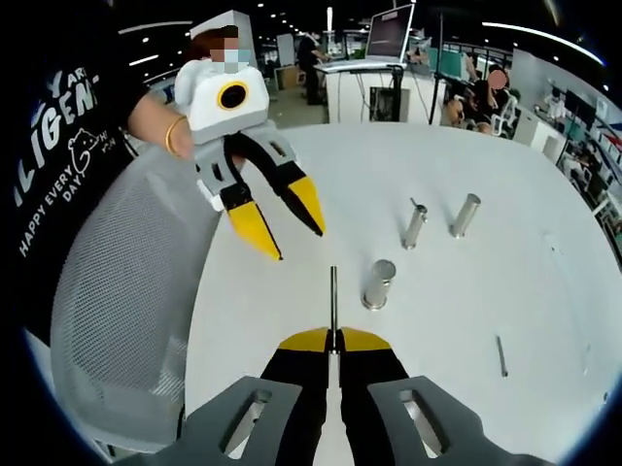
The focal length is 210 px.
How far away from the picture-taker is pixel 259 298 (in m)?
0.21

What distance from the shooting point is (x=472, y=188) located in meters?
0.31

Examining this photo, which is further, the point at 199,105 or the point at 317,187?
the point at 317,187

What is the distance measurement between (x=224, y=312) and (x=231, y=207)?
13.4cm

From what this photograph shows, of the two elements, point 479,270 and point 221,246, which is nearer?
point 479,270

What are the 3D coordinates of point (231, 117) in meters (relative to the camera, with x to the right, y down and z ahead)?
(-0.081, -0.103, 0.144)

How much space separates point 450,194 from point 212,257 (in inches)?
15.05

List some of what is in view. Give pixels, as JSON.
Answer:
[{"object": "cotter pin", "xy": [332, 296]}]

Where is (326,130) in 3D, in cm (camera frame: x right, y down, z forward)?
(0.3, -27.3, 48.0)

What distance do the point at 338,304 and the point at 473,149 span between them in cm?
52.6

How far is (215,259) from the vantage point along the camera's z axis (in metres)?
0.25

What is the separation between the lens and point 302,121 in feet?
8.06

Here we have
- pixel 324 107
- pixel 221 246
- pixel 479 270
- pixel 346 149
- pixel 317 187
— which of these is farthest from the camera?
pixel 324 107

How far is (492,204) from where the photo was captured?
277 millimetres

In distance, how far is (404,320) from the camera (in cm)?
18.5

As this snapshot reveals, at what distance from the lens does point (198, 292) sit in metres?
0.22

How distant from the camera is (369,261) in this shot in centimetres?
23.3

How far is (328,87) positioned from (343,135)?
5.233 feet
